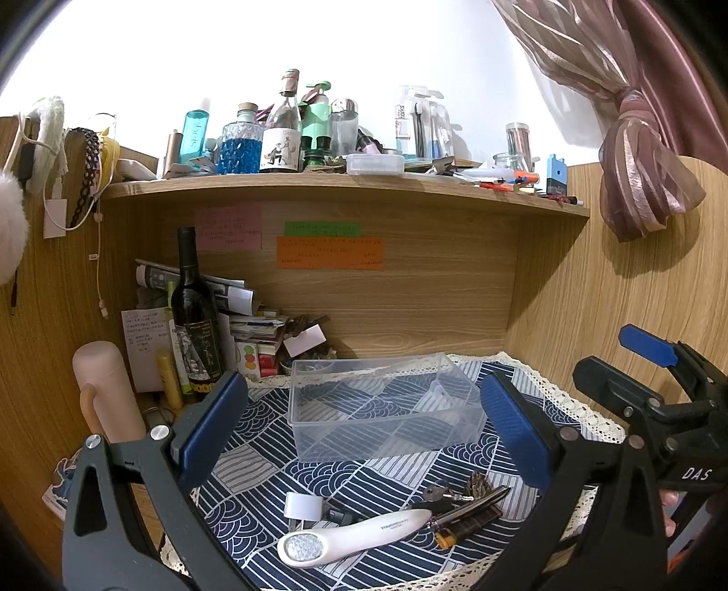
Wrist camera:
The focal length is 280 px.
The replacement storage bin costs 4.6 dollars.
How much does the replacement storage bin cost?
The replacement storage bin costs 4.6 dollars.
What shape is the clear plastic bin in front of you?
The clear bin is rectangular.
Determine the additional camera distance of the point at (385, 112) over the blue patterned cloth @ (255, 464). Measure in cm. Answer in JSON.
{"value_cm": 20.1}
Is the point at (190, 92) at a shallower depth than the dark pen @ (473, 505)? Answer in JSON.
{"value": false}
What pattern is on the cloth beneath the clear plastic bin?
White lines and wave-like arcs on navy
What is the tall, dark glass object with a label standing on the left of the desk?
A wine bottle
